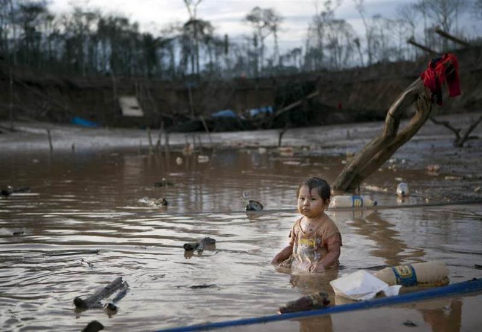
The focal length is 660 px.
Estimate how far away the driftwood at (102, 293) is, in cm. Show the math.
Edge pixels: (76, 308), (128, 284)
Real span: about 36.0 cm
Apparent span = sqrt((128 - 76)^2 + (308 - 284)^2) = 57 px
Depth = focal length * real span / apparent span = 660 * 36.0 / 57 = 416.8 cm
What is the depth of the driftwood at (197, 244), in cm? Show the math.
Edge pixels: (182, 247), (216, 241)
Real span: about 29.5 cm
Apparent span = sqrt((216 - 182)^2 + (247 - 241)^2) = 35 px
Depth = focal length * real span / apparent span = 660 * 29.5 / 35 = 556.3 cm
